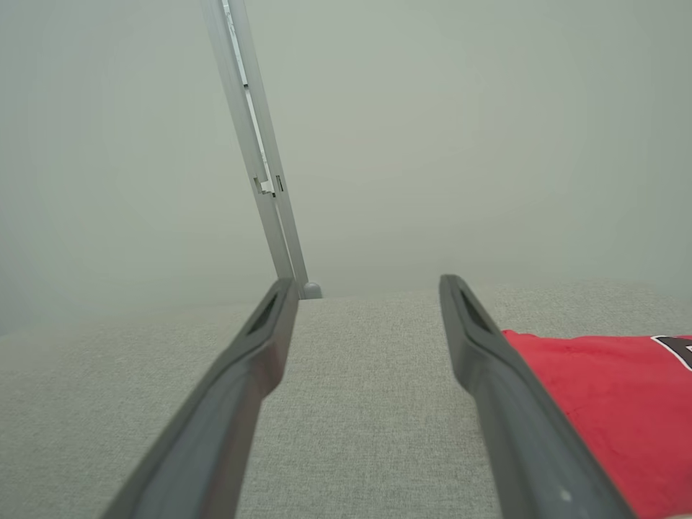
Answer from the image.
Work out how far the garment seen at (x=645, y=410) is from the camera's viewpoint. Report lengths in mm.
222 mm from the camera.

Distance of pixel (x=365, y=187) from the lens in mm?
I'd say 763 mm.

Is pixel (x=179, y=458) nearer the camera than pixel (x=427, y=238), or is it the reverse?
Pixel (x=179, y=458) is the nearer one.

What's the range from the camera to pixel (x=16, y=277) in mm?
Approximately 964 mm.

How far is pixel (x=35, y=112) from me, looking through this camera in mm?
It's 781 mm away.

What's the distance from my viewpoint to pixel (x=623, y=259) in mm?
Estimated at 762 mm.

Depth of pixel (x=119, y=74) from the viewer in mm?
Pixel (x=119, y=74) sits about 732 mm away.

